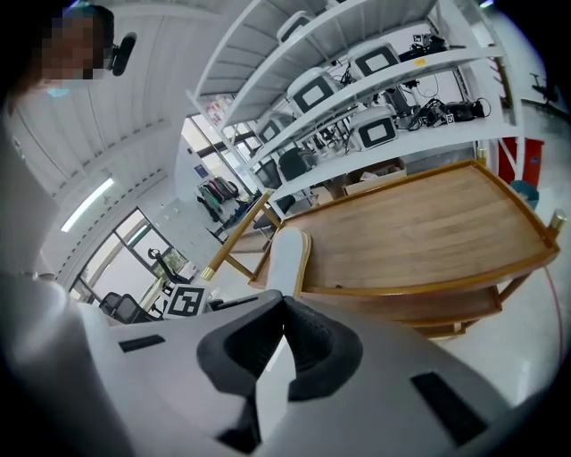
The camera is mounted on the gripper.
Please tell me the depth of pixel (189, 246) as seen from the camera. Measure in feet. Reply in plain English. Around 9.8 feet.
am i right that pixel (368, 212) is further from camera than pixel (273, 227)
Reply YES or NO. NO
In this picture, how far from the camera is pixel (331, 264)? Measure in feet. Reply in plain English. It's about 0.9 feet away.
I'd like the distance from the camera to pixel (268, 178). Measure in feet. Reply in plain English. It's 5.3 feet away.
